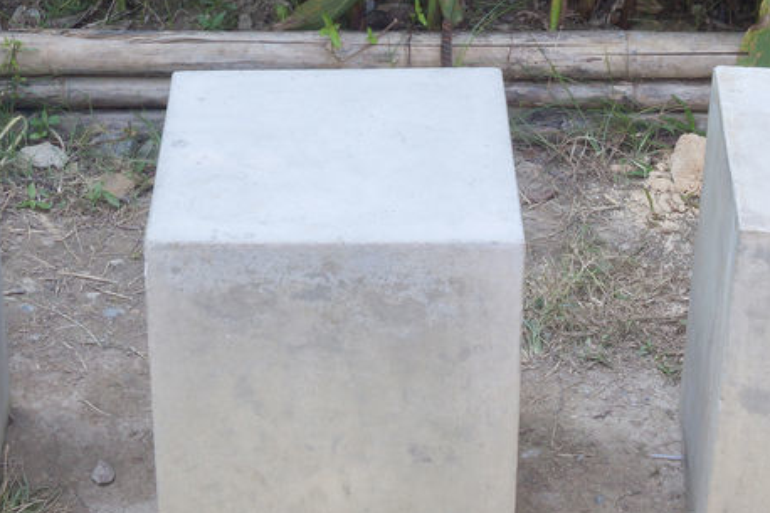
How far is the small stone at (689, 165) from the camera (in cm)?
250.0
